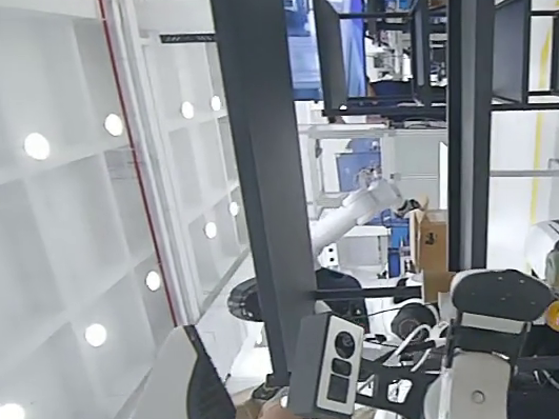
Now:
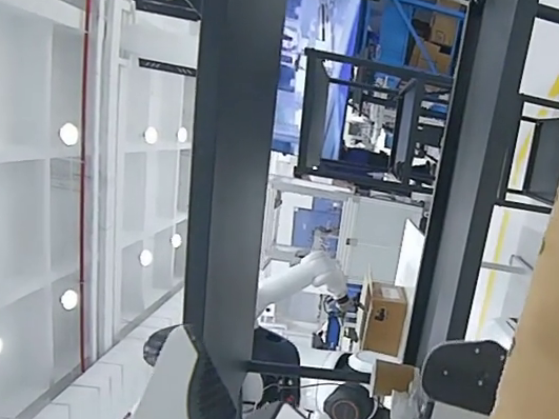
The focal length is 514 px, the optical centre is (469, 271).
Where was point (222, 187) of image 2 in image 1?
[260, 136]
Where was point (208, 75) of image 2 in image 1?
[226, 40]
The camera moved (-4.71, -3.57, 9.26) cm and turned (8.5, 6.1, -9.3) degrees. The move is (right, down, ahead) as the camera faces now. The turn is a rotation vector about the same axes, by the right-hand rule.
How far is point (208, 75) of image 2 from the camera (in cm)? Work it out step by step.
Match in image 1: (226, 40)
Lens distortion: too large to triangulate
Estimated depth ≈ 54.7 cm
